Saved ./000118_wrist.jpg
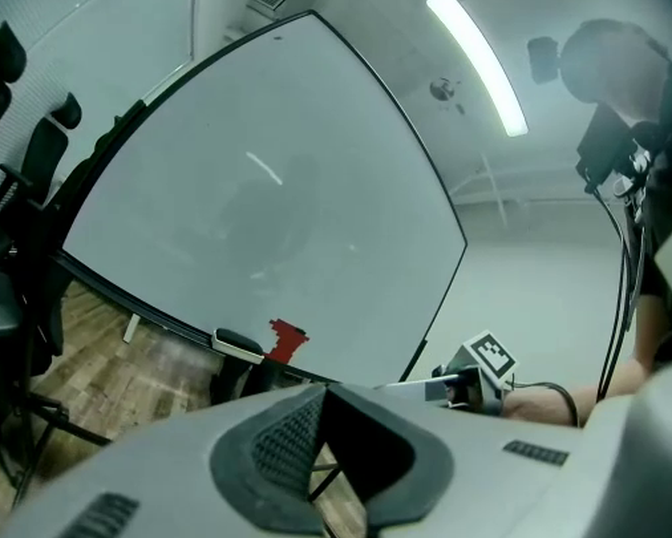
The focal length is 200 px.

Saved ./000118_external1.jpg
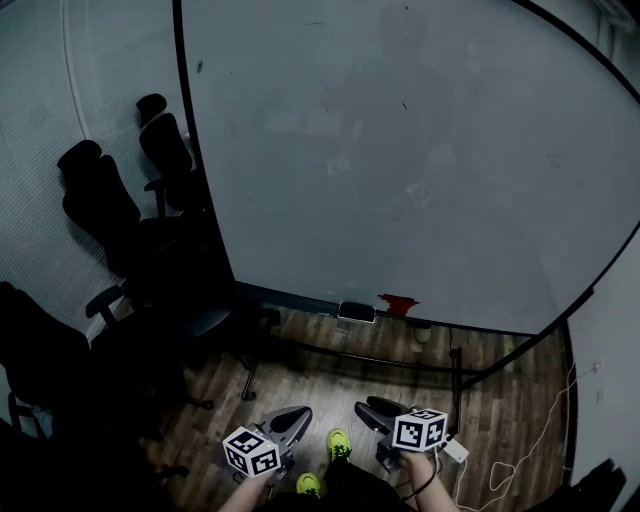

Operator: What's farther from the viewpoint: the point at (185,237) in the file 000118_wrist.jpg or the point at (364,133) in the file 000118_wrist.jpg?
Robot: point at (364,133) in the file 000118_wrist.jpg
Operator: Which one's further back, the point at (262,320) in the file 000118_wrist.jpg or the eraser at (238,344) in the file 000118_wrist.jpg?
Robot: point at (262,320) in the file 000118_wrist.jpg
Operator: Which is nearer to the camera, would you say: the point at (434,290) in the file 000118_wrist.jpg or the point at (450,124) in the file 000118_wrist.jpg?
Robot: point at (434,290) in the file 000118_wrist.jpg
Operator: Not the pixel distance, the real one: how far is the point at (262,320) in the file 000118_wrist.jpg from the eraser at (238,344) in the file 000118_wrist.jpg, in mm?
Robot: 73
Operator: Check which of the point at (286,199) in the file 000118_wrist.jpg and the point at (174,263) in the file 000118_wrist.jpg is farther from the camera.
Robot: point at (286,199) in the file 000118_wrist.jpg
